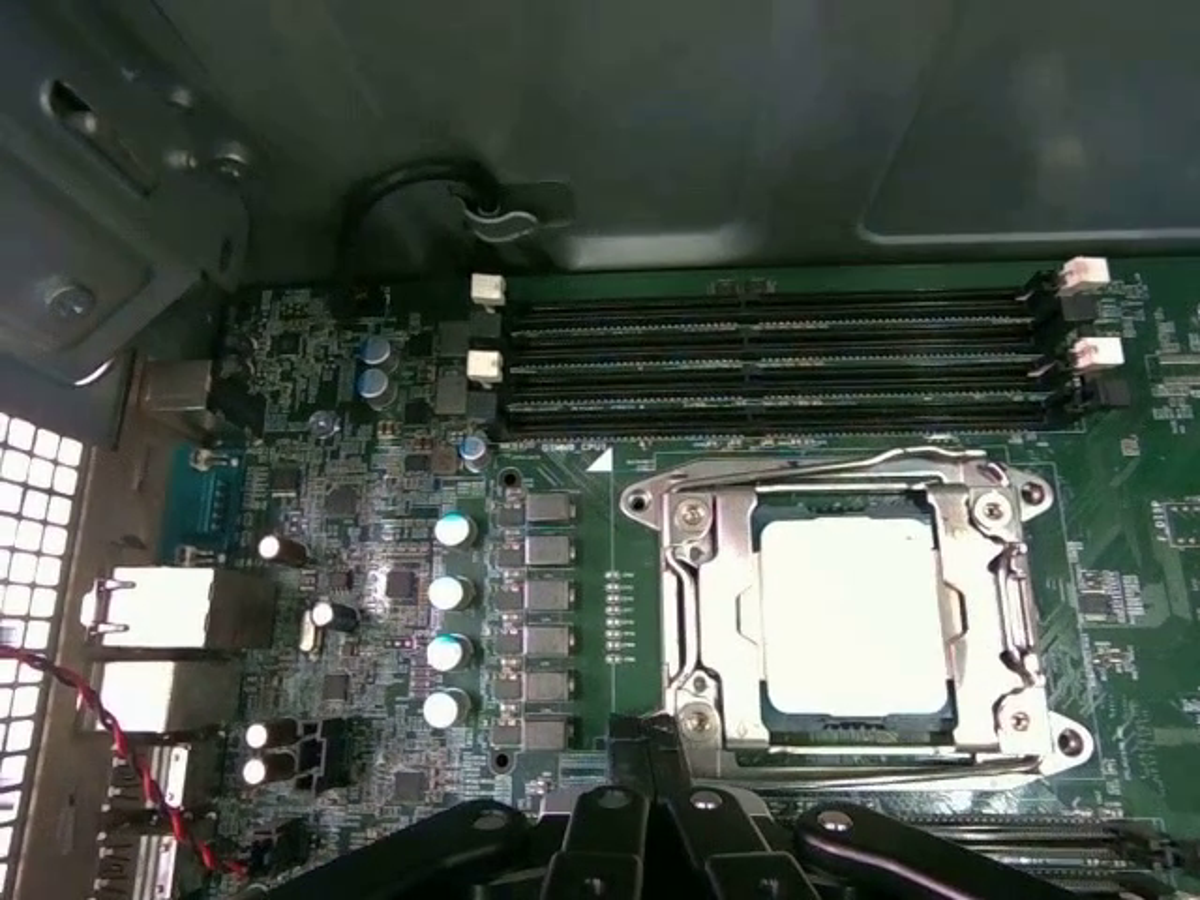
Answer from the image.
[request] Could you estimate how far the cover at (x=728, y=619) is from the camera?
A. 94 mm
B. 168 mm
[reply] B
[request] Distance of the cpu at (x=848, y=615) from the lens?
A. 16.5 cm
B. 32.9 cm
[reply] A
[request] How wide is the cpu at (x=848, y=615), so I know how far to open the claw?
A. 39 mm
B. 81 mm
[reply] A
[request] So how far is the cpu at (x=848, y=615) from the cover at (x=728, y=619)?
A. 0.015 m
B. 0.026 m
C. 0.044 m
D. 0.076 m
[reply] B
